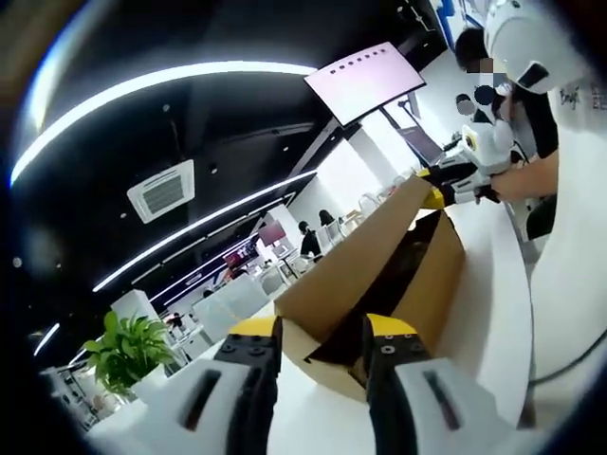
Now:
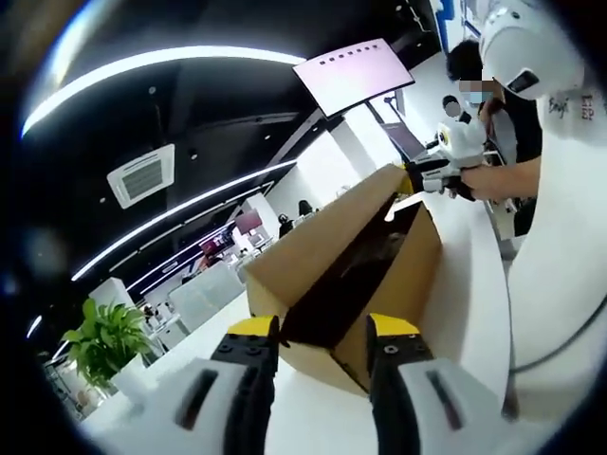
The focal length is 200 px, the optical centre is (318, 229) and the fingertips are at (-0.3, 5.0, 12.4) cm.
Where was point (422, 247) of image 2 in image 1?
[445, 256]
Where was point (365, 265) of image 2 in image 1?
[388, 277]
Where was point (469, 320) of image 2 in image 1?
[490, 330]
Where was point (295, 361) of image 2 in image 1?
[315, 375]
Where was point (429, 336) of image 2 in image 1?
[450, 349]
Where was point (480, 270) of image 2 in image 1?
[502, 276]
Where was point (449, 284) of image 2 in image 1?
[471, 293]
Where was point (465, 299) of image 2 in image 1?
[487, 308]
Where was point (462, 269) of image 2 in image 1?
[484, 276]
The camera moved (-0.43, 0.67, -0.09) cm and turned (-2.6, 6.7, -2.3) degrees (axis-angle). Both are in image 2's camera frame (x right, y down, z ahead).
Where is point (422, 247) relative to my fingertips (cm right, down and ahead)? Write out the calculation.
Match in image 1: (445, 256)
Lens distortion: too large to triangulate
Depth ≈ 25.3 cm
Right of the camera ≈ 14.6 cm
Down from the camera ≈ 2.5 cm
Offset = (right, down, depth) − fingertips = (14.6, 2.5, 25.3) − (-0.3, 5.0, 12.4) = (14.9, -2.5, 12.9) cm
Between the fingers? no
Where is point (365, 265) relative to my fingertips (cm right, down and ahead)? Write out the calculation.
Match in image 1: (388, 277)
Lens distortion: small
With the camera's turn undone = (388, 277) rotated by (2.6, -6.7, 2.3) degrees = (360, 268)
Parallax in x = 360 − 365 = -5 px, too small to triangulate
Depth ≈ 31.4 cm
Right of the camera ≈ 7.6 cm
Down from the camera ≈ 5.8 cm
Offset = (right, down, depth) − fingertips = (7.6, 5.8, 31.4) − (-0.3, 5.0, 12.4) = (7.9, 0.8, 19.0) cm
Between the fingers? no
